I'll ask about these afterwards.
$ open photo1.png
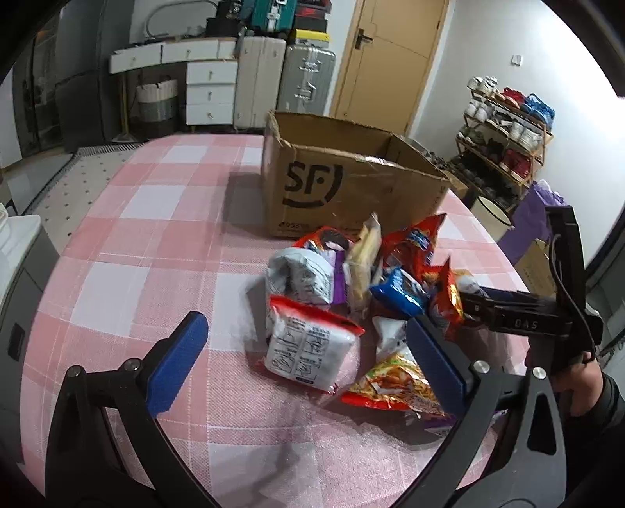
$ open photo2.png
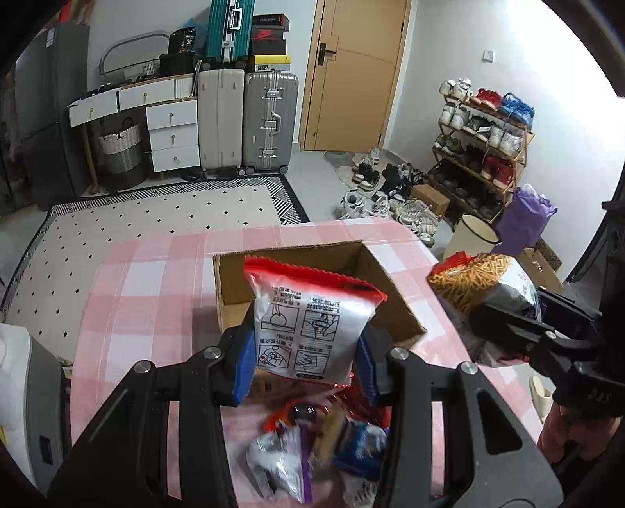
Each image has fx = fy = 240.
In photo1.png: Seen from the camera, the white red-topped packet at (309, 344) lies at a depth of 183 millimetres.
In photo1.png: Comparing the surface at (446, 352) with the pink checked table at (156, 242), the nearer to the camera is the surface at (446, 352).
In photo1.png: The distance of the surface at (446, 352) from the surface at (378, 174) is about 238 millimetres.
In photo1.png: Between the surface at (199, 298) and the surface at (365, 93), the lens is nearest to the surface at (199, 298).
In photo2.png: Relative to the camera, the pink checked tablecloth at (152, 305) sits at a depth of 398 millimetres.
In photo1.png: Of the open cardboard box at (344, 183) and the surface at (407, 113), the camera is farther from the surface at (407, 113).
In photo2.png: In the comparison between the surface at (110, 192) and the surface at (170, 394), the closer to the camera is the surface at (170, 394).
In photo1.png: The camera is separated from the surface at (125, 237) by 297 millimetres.
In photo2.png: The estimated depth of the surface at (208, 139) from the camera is 1716 millimetres.
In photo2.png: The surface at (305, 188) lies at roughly 2084 millimetres from the camera.
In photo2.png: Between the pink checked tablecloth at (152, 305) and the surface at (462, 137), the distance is 2577 millimetres.
